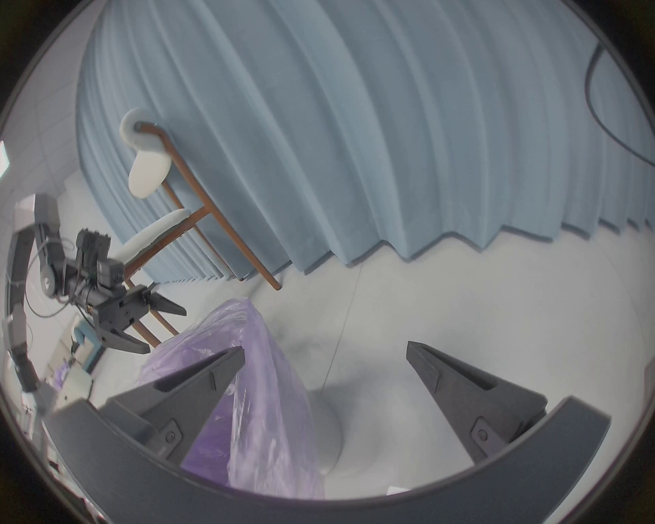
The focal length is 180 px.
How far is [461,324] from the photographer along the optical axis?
27.7 cm

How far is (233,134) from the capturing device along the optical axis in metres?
0.381

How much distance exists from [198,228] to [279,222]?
466 millimetres

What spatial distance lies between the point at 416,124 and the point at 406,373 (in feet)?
1.607

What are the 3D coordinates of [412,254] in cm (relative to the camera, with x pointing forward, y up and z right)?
(43.9, 2.3, 23.0)

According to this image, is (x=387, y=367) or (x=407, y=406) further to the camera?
(x=387, y=367)

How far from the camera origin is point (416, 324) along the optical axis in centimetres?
32.8

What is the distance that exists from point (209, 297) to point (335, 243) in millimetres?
836

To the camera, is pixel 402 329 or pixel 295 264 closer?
pixel 402 329

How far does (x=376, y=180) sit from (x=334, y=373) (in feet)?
1.438

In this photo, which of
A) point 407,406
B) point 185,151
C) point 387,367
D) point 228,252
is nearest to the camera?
point 407,406

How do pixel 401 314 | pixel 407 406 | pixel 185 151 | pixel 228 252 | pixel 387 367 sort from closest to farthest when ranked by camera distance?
pixel 407 406
pixel 387 367
pixel 401 314
pixel 185 151
pixel 228 252

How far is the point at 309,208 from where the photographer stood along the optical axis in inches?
21.58

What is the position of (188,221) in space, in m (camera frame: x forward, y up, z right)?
(0.461, 0.132, -0.440)

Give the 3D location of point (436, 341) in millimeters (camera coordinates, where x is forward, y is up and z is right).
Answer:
(281, -149, 208)

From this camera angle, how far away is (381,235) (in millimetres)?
532

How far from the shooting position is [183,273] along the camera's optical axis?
1.310 metres

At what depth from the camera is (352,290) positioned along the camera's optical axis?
486 mm

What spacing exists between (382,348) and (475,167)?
0.424 metres

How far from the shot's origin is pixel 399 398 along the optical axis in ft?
0.780

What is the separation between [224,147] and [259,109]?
15.3 centimetres

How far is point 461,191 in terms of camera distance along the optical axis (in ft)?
1.111

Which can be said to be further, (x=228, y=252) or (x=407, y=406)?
(x=228, y=252)
